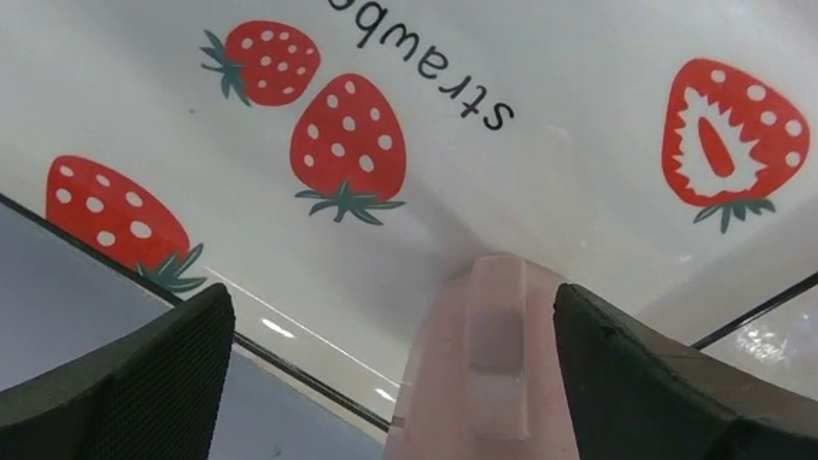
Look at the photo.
I need to line up with the white strawberry tray at pixel (635, 9). How far sideways?
[A] right 3 inches
[B] left 3 inches
Answer: [A]
distance left right from fingers to the pink cup at pixel (484, 435)?
[A] left 1 inch
[B] right 1 inch
Answer: [B]
